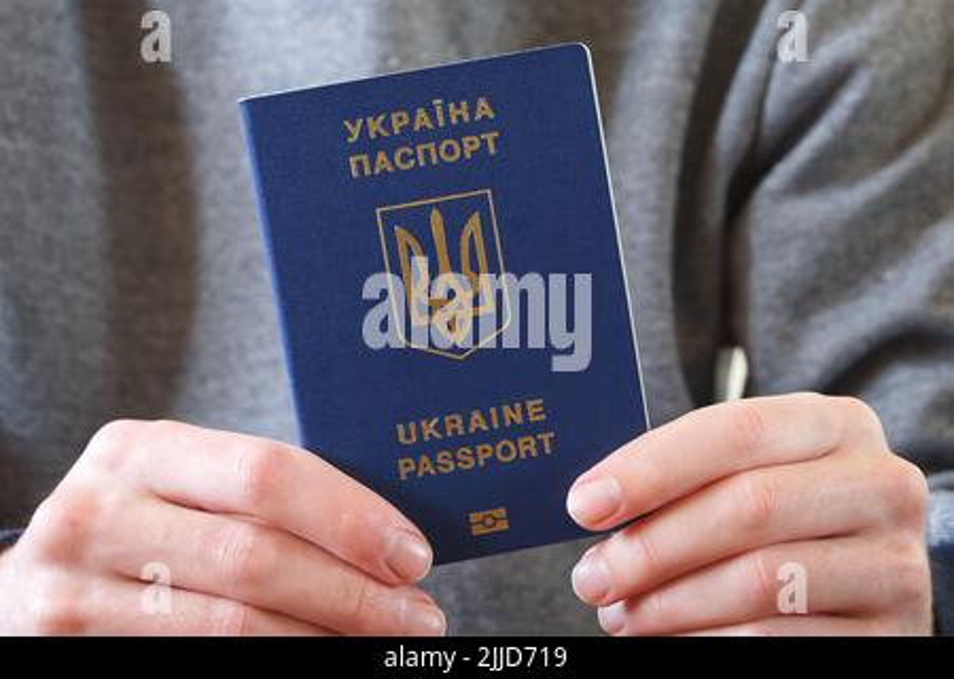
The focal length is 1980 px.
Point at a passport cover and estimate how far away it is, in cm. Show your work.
Position in the image: (465, 223)
Edges: (405, 75), (503, 550)
Size in the image = √((503 − 405)² + (550 − 75)²) = 485 px
Actual size ≈ 12.3 cm
Depth = focal length × actual size / size in the image = 1980 × 12.3 / 485 = 50.2 cm
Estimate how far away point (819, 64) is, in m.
0.636
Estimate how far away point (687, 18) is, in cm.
64.4
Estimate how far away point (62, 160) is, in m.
0.643
